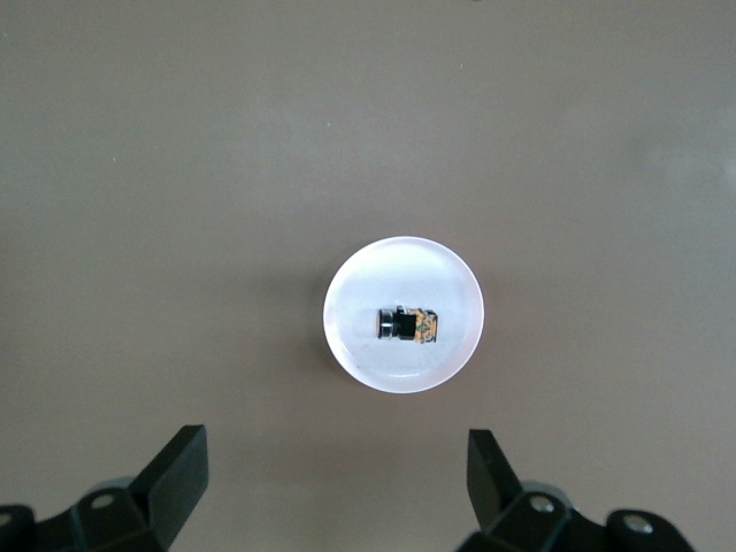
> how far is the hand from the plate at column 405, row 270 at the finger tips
367 mm, roughly.
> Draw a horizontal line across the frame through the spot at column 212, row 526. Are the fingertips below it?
No.
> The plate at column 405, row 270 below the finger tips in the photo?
No.
